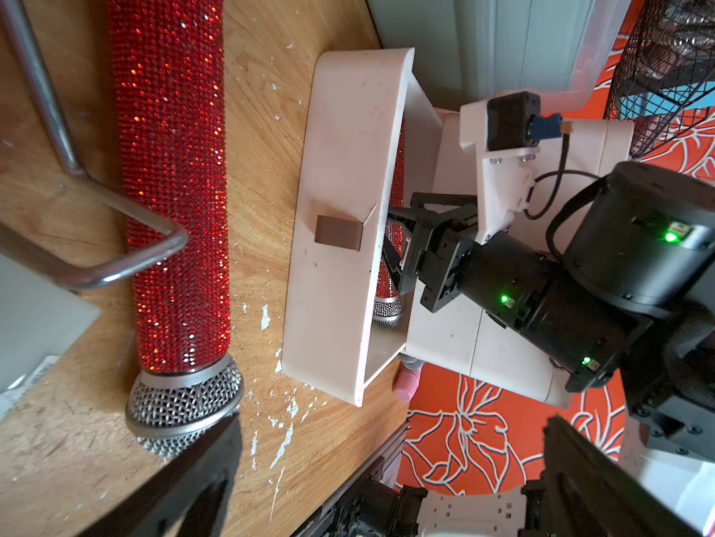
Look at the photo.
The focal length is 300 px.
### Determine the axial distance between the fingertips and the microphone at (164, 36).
Around 82mm

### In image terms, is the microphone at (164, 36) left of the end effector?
Yes

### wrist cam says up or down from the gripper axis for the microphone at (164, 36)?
Up

